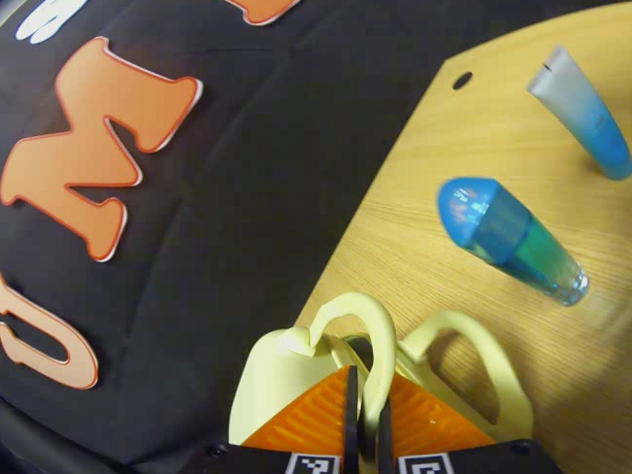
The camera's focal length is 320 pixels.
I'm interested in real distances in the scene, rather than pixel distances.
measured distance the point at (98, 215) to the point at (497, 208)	635 millimetres
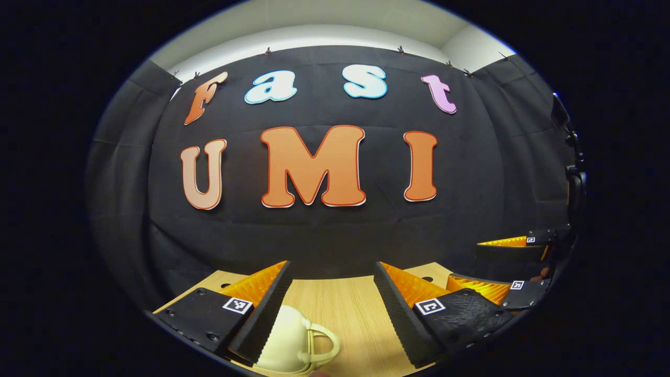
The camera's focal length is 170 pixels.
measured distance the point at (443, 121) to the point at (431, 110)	84 millimetres
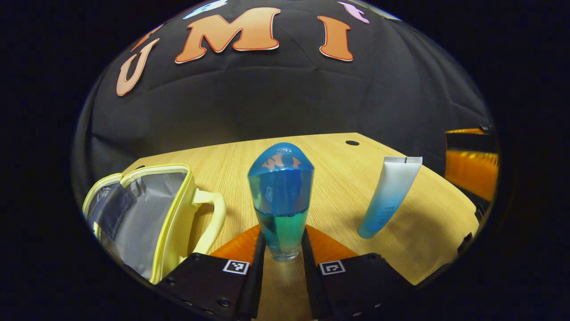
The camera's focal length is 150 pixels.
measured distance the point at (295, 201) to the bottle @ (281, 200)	8 millimetres
